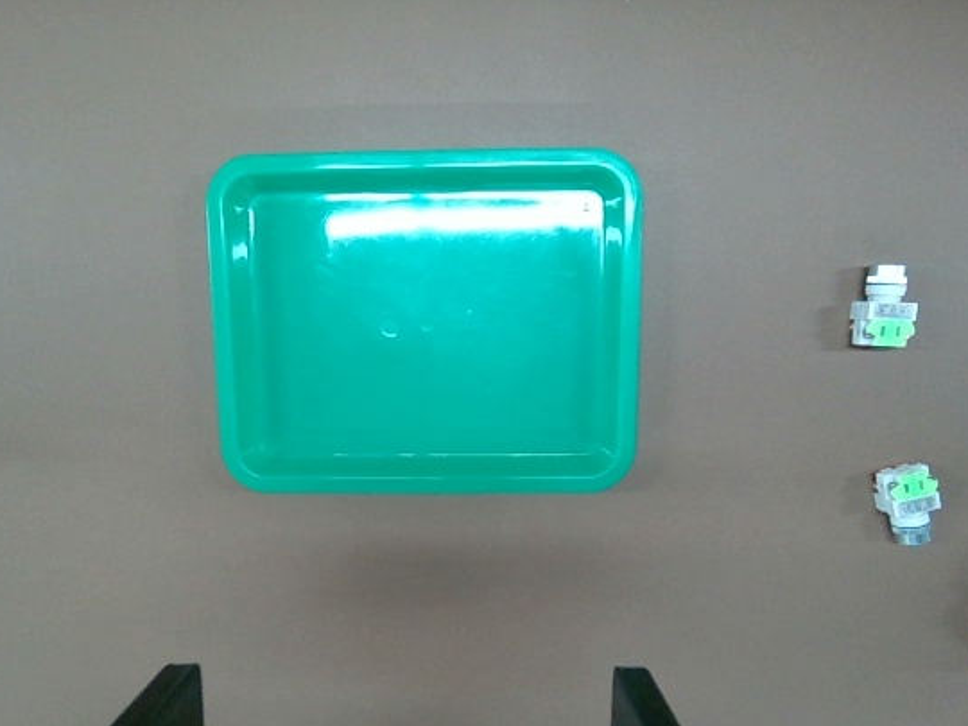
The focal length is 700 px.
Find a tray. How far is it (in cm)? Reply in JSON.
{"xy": [425, 312], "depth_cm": 56.5}
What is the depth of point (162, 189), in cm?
55.6
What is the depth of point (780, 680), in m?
0.62
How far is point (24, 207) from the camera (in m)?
0.56
